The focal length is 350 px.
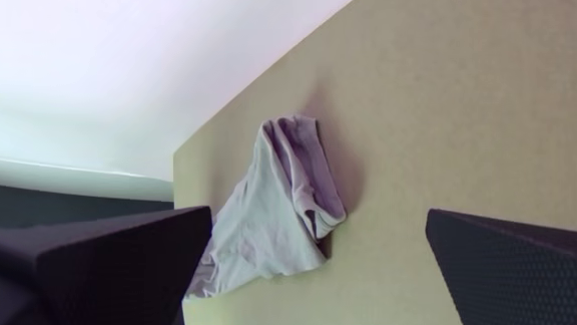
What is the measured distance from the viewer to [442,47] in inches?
11.63

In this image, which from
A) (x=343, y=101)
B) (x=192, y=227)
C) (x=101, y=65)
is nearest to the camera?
(x=192, y=227)

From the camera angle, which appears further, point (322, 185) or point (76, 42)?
point (76, 42)

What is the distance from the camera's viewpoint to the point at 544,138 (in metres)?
0.21

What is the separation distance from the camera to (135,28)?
18.18 inches

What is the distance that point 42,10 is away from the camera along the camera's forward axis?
0.38 m

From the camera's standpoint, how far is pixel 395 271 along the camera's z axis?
13.00 inches

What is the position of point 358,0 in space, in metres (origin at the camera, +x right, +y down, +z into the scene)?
(0.086, -0.205, 0.395)

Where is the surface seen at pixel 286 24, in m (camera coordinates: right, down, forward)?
(-0.005, -0.204, 0.484)

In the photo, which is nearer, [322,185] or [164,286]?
[164,286]

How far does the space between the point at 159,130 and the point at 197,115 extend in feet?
0.46

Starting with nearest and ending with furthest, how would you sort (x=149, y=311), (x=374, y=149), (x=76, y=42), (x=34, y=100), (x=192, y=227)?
(x=149, y=311), (x=192, y=227), (x=374, y=149), (x=76, y=42), (x=34, y=100)

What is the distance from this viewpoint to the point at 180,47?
52.3 cm

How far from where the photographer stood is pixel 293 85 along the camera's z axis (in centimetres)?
50.2

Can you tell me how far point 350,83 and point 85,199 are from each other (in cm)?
177.3

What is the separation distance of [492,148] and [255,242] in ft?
1.30

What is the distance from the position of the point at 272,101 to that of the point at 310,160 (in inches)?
6.36

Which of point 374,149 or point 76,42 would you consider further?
point 76,42

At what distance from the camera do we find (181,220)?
0.09 meters

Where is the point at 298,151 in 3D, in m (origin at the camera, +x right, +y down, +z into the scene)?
(0.012, -0.013, 0.430)

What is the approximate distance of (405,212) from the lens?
32.6 cm

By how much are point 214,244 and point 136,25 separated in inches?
17.81

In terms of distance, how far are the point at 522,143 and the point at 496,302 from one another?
21.9 centimetres
